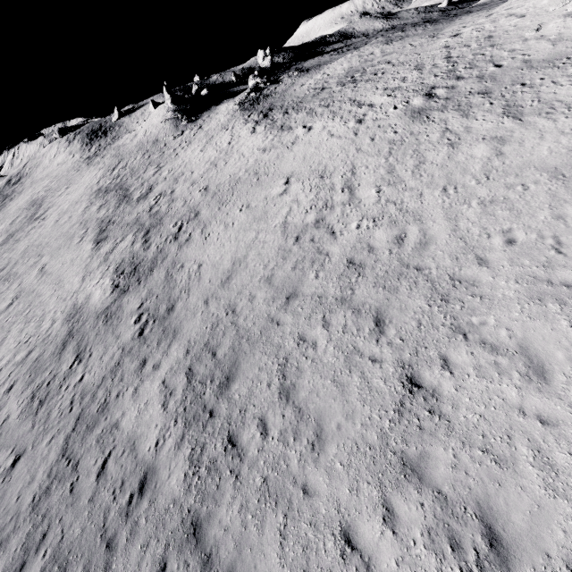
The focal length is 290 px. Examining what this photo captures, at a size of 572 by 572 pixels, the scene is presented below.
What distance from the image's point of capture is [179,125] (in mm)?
42875

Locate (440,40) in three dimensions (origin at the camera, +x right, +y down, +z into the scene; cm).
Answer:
(1392, -2216, 2583)

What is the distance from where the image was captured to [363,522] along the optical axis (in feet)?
21.4

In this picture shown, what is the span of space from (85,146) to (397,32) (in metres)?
63.8

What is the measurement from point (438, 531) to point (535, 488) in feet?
7.11

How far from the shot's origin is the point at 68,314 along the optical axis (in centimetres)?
1827

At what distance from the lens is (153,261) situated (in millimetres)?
18938

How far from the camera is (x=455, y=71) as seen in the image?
19688mm

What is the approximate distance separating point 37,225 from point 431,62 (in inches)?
1846

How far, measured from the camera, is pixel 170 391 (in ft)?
36.7

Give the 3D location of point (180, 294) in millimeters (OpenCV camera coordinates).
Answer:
(-5743, 460, 15508)

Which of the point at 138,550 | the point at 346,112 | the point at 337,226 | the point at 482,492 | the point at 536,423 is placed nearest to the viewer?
the point at 482,492

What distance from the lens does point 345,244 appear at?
1346 centimetres

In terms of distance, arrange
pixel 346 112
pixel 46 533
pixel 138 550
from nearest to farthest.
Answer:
1. pixel 138 550
2. pixel 46 533
3. pixel 346 112

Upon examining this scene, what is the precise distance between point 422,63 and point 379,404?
1085 inches

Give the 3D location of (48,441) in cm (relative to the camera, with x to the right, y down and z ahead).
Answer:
(-948, 623, 1142)

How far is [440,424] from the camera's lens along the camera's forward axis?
731cm

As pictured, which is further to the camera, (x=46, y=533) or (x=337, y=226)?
(x=337, y=226)

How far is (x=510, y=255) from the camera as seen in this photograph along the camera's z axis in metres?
9.62

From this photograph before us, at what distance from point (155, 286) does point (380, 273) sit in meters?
12.6

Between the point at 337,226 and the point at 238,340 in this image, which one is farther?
the point at 337,226

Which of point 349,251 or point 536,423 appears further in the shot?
point 349,251

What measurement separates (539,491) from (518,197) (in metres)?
9.92
